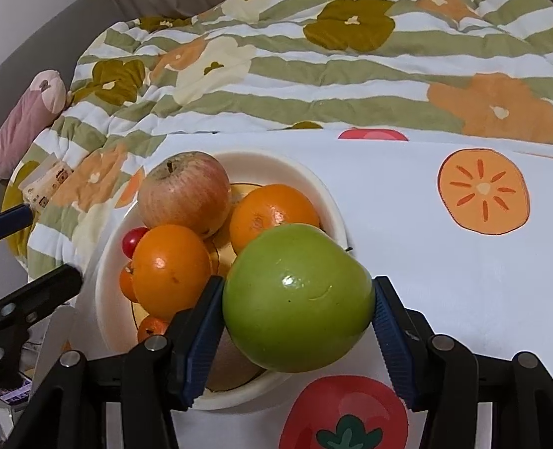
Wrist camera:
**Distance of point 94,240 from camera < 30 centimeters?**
No

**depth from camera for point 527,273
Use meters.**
About 0.158 meters

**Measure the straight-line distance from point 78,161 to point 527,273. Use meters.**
About 0.961 meters

